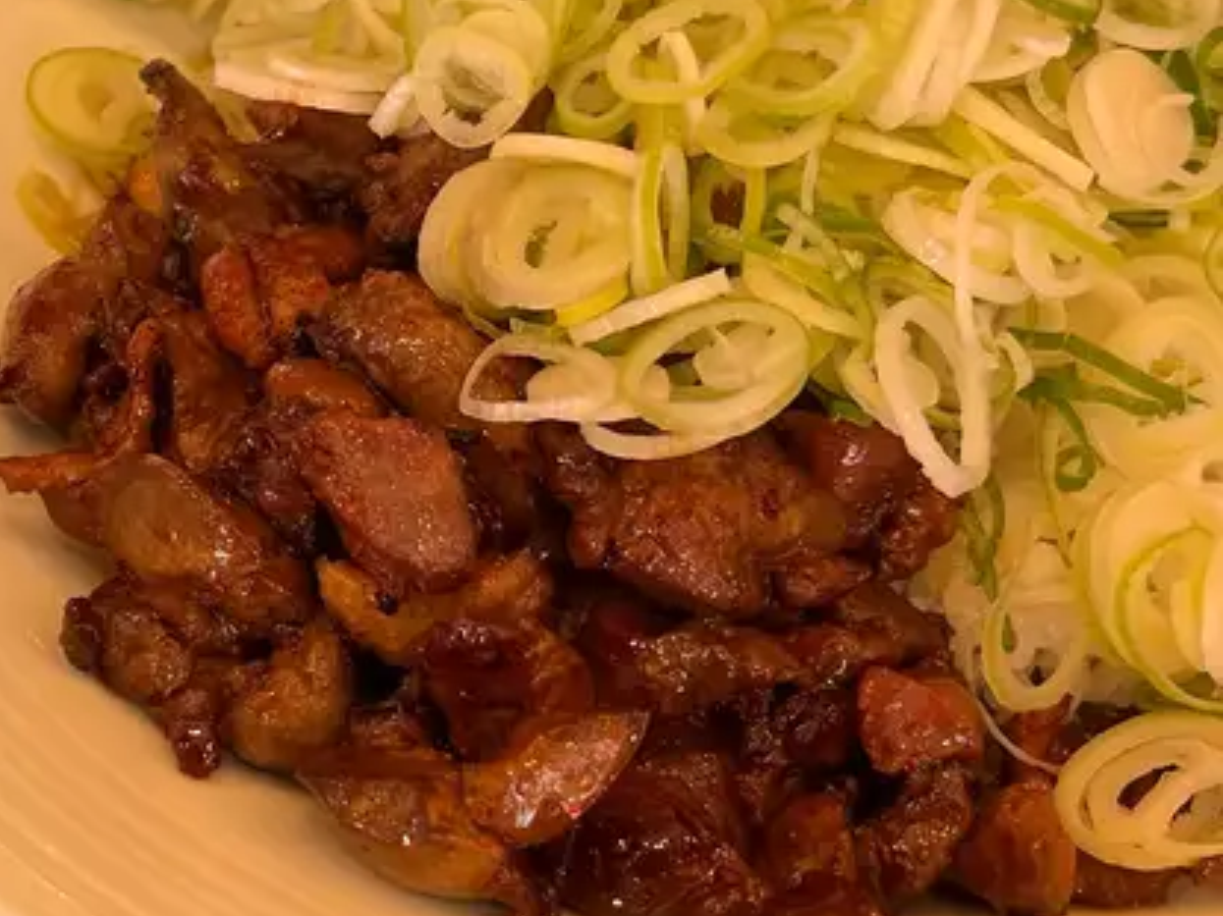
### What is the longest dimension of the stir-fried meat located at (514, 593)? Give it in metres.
approx. 0.154m

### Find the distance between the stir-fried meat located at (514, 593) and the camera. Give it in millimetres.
approx. 404mm

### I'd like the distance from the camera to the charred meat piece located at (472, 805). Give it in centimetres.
approx. 38.0cm

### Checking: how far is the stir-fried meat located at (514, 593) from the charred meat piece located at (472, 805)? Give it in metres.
approx. 0.033m

